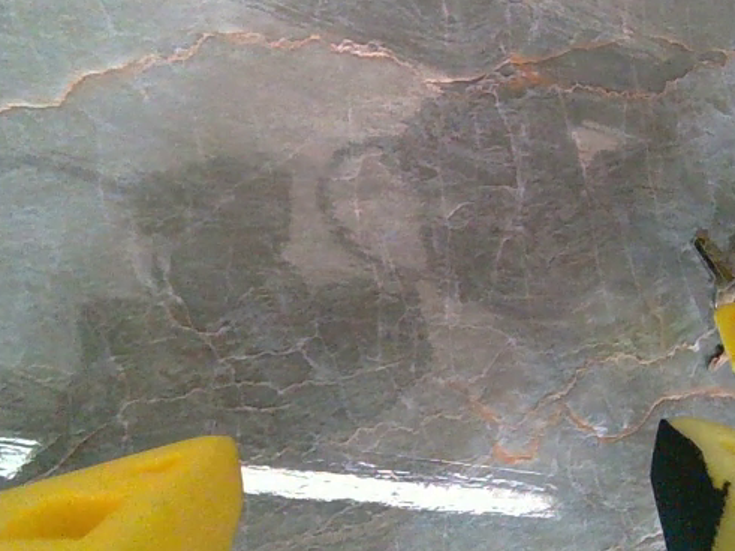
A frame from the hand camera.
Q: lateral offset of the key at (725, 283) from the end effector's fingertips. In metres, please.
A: 0.086 m to the right.
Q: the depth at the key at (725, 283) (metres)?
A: Around 0.180 m.
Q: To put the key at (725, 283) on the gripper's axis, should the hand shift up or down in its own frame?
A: Down.
